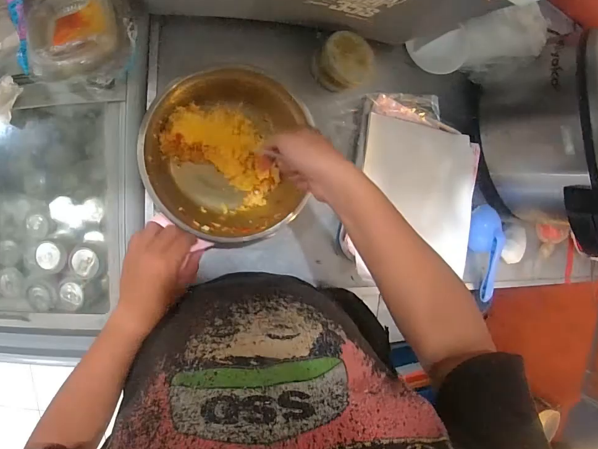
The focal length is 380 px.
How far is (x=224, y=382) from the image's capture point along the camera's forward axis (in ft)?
0.871

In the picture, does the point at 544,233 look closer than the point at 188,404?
No

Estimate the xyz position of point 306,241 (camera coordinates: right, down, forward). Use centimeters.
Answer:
(1.3, 3.0, 66.2)

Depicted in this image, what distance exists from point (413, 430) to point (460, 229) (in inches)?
21.99

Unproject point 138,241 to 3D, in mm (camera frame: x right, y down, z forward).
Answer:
(-203, 20, 453)

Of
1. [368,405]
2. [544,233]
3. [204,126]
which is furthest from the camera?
[544,233]

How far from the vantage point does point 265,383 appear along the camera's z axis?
265 millimetres

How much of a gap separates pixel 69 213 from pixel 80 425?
1.516ft

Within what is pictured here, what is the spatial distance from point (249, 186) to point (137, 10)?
347mm

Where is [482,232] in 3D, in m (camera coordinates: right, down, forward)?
(0.401, 0.009, 0.756)

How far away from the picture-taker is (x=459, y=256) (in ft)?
2.346

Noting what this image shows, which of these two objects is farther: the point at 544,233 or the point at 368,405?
the point at 544,233

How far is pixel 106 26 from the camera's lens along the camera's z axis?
43.0 cm

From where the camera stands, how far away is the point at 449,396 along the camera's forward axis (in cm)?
31.1

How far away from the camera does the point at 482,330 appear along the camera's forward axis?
1.191 feet

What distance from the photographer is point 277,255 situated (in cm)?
62.1

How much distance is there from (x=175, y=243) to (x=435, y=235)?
1.591ft

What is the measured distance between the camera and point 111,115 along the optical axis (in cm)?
54.9

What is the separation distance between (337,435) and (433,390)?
0.561 ft

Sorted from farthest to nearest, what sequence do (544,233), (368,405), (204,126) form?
(544,233), (204,126), (368,405)

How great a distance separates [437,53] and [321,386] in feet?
2.117

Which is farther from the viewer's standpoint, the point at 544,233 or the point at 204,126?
the point at 544,233

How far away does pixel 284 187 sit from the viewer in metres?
0.603
